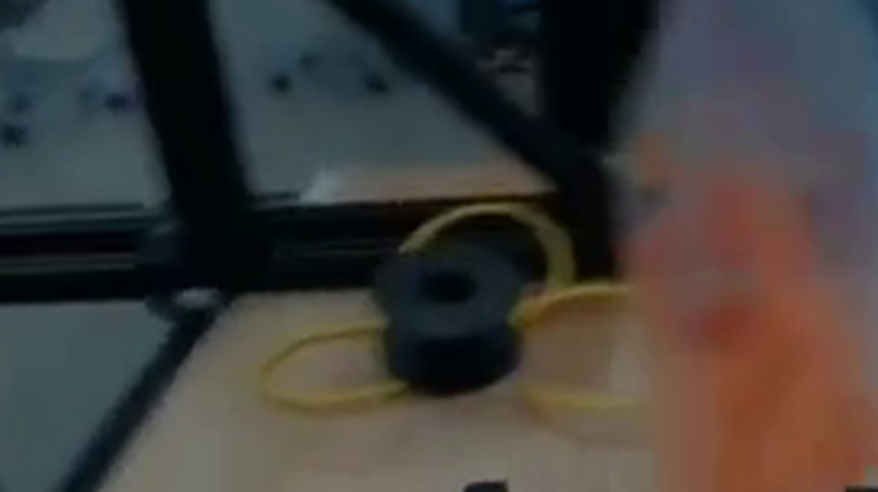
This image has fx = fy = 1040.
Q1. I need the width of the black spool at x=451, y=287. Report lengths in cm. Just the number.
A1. 5.2

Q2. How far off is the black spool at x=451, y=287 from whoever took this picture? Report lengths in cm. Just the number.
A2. 47.3

